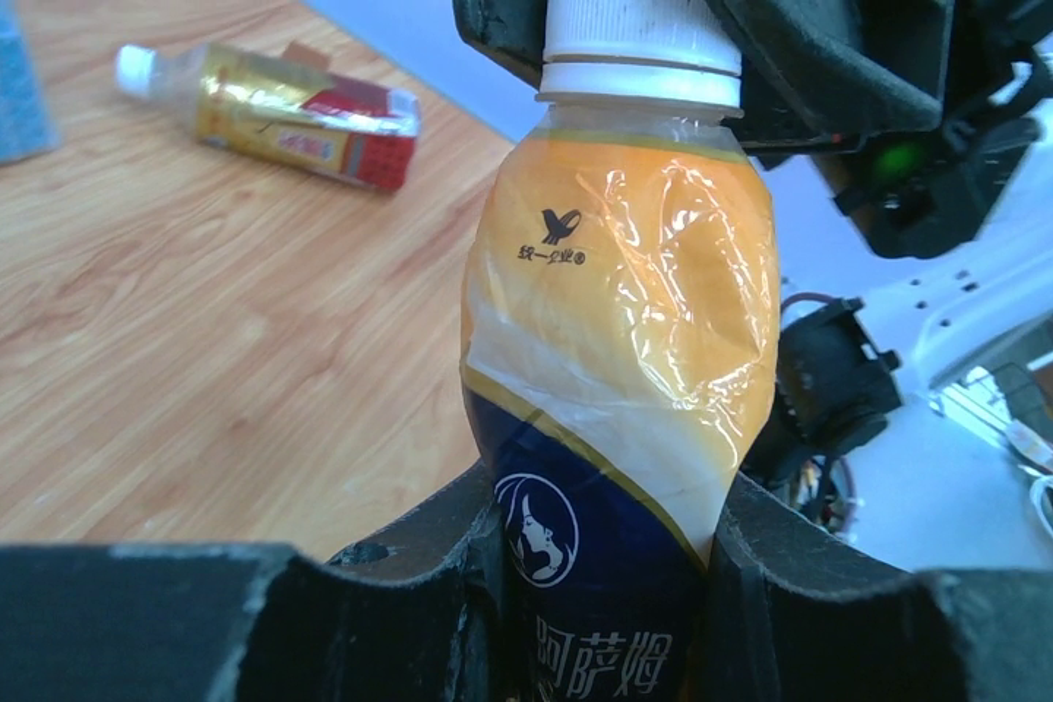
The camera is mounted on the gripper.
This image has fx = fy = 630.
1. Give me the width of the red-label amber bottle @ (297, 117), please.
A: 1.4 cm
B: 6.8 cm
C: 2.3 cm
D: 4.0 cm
B
